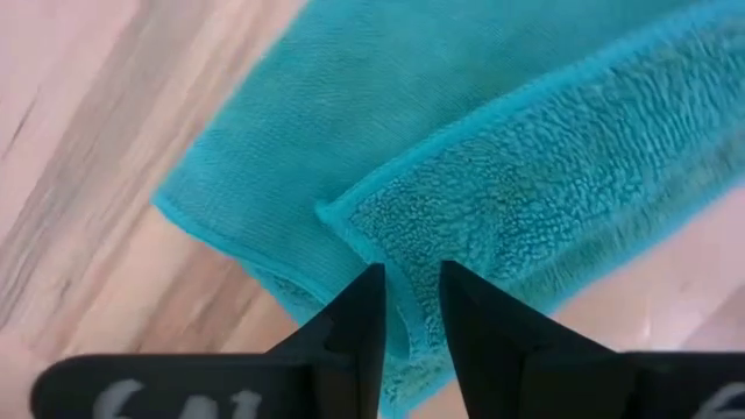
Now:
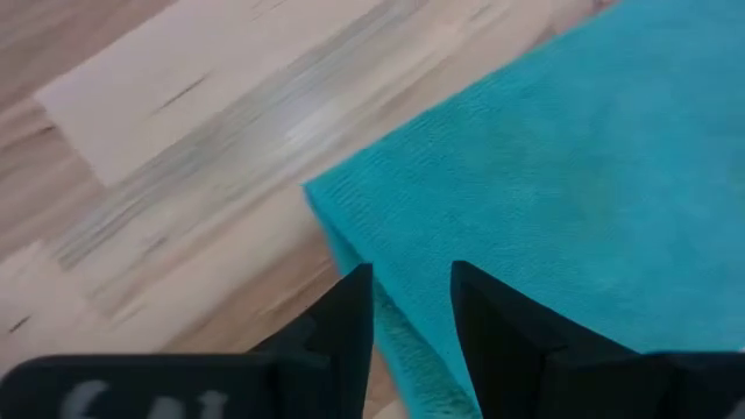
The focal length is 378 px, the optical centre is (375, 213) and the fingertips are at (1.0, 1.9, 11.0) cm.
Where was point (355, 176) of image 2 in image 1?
[193, 171]
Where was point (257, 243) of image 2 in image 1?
[153, 262]
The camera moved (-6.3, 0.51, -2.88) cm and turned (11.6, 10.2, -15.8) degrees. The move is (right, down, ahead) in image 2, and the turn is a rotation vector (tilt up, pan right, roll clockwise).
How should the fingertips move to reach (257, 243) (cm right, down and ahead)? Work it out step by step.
Match in image 1: (153, 262)
Lens distortion: small
Corrected for the turn = (153, 262) rotated by (-11.6, -10.2, 15.8) degrees = (24, 269)
Shift in x = 24 − 257 = -233 px
Pixels from centre = 24 − 375 = -351 px
Depth = (focal length × move right − pixels from centre × move ahead) ÷ shift = (378 × (-6.3) − (-351) × (-2.88)) ÷ (-233) = (-2381.4 − 1010.88) ÷ (-233) = -3392.28 ÷ (-233) = 14.6 cm
Right of the camera = (x − centre x) × depth ÷ focal length = (257 − 375) × 14.6 ÷ 378 = -4.6 cm
Down from the camera = (y − centre y) × depth ÷ focal length = (243 − 213) × 14.6 ÷ 378 = 1.2 cm
From the fingertips = (right, down, depth) − fingertips = (-4.6, 1.2, 14.6) − (1.0, 1.9, 11.0) = (-5.6, -0.7, 3.6) cm
Would the fingertips close on that exact spot? no
